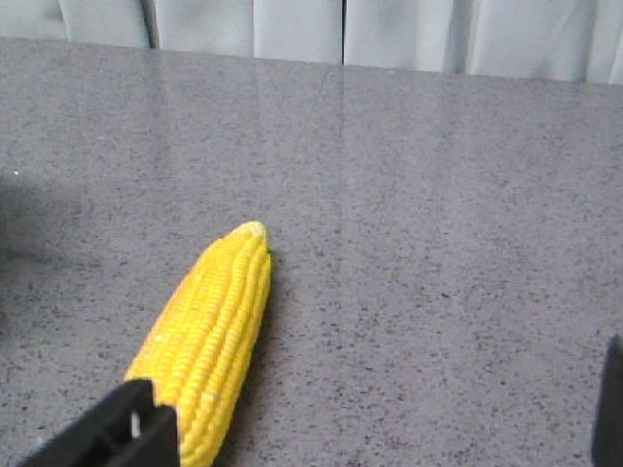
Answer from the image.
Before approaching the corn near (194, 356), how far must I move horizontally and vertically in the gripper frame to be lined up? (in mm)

left: 82 millimeters, down: 101 millimeters

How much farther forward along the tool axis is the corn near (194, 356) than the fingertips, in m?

0.190 meters

